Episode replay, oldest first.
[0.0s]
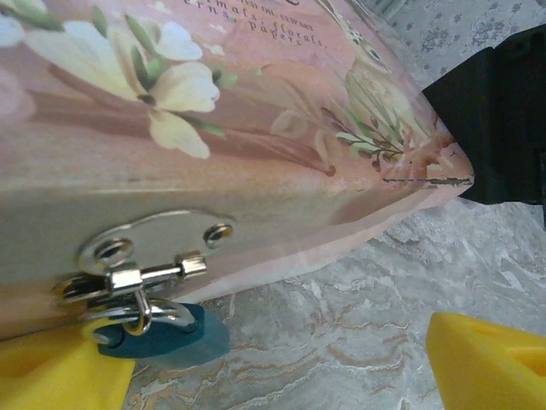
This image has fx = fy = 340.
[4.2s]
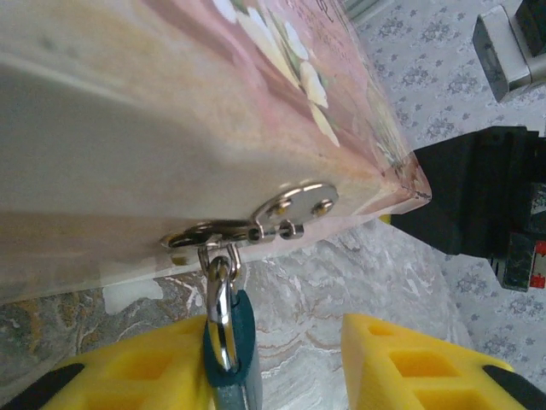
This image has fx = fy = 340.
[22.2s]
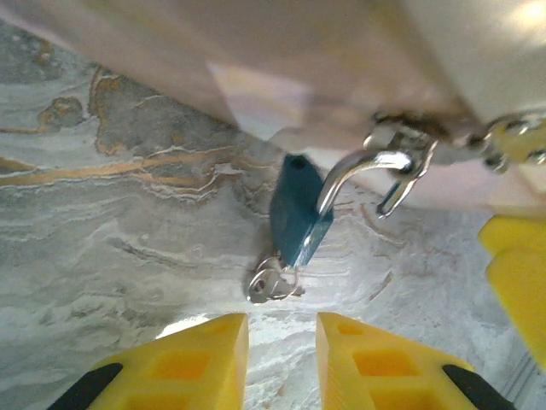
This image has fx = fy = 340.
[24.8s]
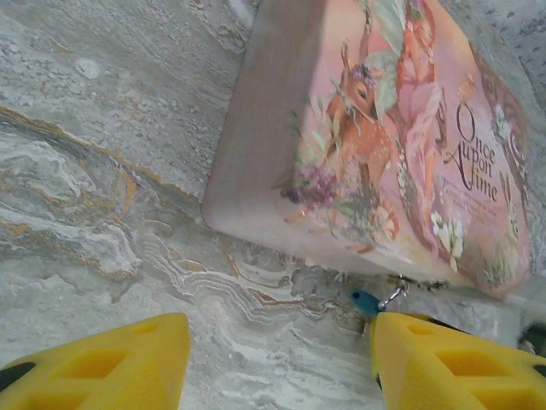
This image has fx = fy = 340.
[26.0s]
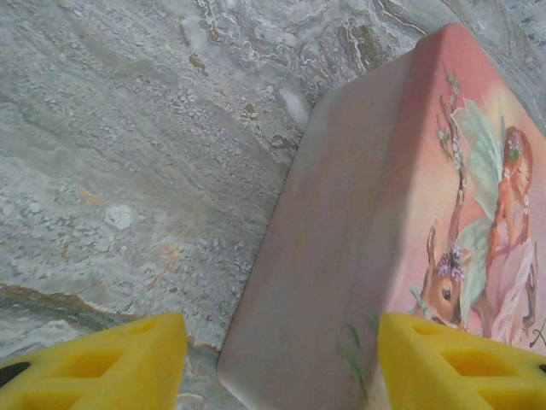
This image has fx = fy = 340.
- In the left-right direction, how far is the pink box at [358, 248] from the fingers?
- right: 27 millimeters
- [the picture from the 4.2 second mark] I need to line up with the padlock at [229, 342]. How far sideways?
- left: 10 millimeters
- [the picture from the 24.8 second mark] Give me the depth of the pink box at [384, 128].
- 164 millimeters
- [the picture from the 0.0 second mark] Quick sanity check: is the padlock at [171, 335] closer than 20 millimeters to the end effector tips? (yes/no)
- no
